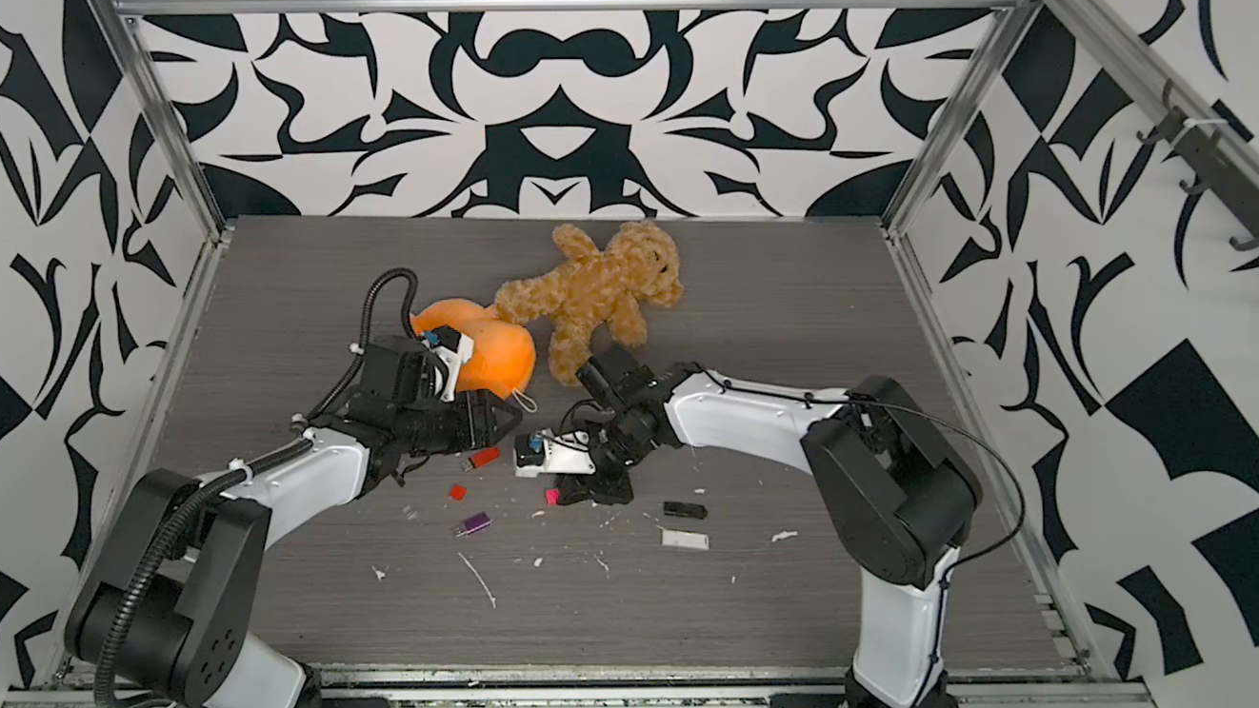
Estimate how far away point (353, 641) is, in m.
0.816
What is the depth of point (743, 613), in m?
0.848
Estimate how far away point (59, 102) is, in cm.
87.4
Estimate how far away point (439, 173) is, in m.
1.188
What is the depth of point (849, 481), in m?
0.508
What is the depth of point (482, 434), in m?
0.806
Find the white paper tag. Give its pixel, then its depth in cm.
(687, 540), 88.4 cm
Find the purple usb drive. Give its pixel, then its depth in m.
(475, 525), 0.898 m
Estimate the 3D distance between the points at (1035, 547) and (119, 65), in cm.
138.6
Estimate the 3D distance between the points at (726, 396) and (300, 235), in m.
0.846
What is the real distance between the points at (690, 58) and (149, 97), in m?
0.782
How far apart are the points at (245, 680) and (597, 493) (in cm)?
40.2
